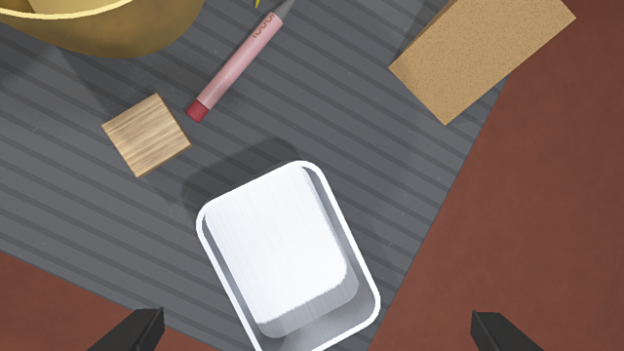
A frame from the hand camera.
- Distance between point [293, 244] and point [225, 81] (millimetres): 120 millimeters
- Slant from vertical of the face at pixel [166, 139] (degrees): 90°
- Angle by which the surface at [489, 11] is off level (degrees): 33°
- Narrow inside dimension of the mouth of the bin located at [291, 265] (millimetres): 77 millimeters
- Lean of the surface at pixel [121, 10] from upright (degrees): 1°
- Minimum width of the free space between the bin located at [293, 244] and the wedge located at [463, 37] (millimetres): 91 millimeters
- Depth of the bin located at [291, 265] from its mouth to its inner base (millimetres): 42 millimeters
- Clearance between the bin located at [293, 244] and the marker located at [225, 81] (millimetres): 47 millimeters
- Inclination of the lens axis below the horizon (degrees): 80°
